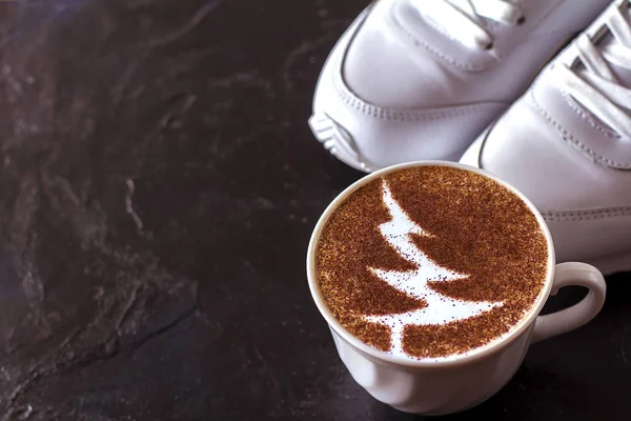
Q: is the cup rim thinner than 7 inches across
True or false?
A: true
Q: width of the white ceramic cup? No need to be exact.
A: 4 inches
Q: Is the cappuccino coffee small enough across to fit a 1.5 inches opening? True or false?
A: false
Q: Compute the depth of the cup handle in camera coordinates. No need to be exact.
A: 18 inches
